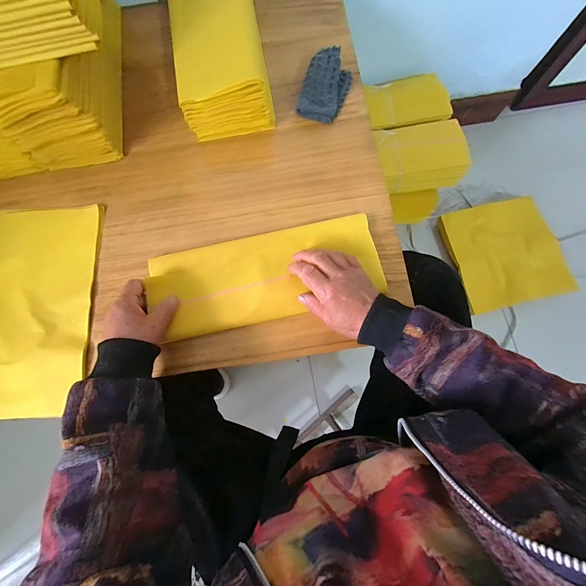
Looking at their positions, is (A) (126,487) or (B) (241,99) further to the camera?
(B) (241,99)

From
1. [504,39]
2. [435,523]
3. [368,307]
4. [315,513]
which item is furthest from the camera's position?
[504,39]

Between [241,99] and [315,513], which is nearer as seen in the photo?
[315,513]

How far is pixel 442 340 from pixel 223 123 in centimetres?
41.5

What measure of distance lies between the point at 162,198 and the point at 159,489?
38.3 centimetres

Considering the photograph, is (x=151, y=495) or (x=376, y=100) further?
(x=376, y=100)

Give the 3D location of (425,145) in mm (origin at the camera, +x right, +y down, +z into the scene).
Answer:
(304, -339, 644)

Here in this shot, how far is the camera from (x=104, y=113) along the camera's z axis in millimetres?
404

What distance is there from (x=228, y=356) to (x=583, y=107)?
4.562 feet

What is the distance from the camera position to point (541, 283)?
2.594ft

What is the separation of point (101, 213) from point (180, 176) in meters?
0.131

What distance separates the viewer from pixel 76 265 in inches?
15.94

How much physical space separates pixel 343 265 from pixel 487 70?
0.920 metres

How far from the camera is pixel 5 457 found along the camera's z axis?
882 mm

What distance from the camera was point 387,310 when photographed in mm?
316

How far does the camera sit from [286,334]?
1.269 ft

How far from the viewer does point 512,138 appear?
1.111 m

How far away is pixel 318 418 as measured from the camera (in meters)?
0.776

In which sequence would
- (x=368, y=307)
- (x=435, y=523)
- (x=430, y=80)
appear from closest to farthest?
1. (x=435, y=523)
2. (x=368, y=307)
3. (x=430, y=80)

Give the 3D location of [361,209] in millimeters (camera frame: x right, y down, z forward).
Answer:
(102, -123, 412)

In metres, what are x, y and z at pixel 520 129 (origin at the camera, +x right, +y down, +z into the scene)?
(0.874, -0.629, 1.076)

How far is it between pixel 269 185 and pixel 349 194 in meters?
0.124

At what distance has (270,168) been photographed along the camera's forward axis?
17.39 inches
